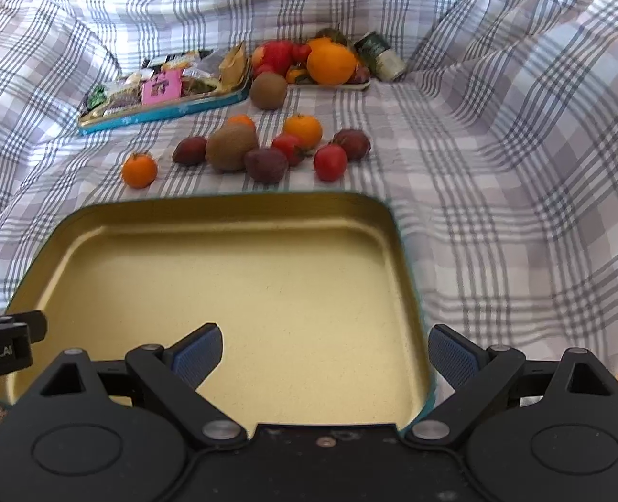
The depth of the spot at pixel column 534, row 199 is 0.309 m.
The photo places the spot at pixel column 570, row 132 at a depth of 0.253 m.
Measured point to point, the spot at pixel column 190, row 184 and the spot at pixel column 570, row 132 are 0.392 m apart.
The camera is separated from the spot at pixel column 190, row 184 by 0.373 m.
